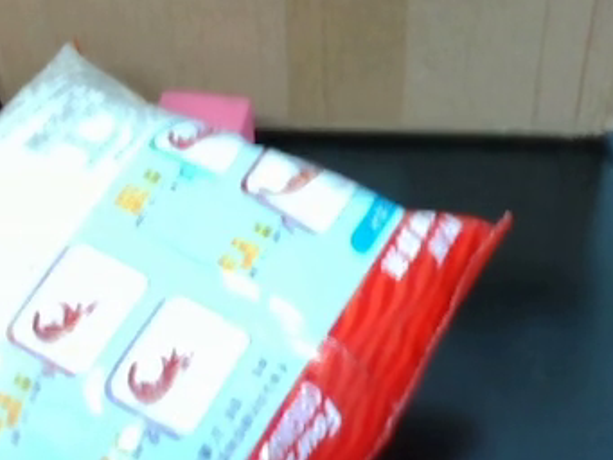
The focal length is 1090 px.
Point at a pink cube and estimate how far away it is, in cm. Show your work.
Pixel: (222, 112)
Edge pixels: (172, 91), (251, 121)
Span in the image = sqrt((251 - 172)^2 + (121 - 91)^2) = 85 px
True span ≈ 3.7 cm
Depth = focal length * true span / span in the image = 1090 * 3.7 / 85 = 47.4 cm
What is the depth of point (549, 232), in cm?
47.7
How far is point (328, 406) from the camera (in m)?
0.314
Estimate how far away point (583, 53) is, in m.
0.491
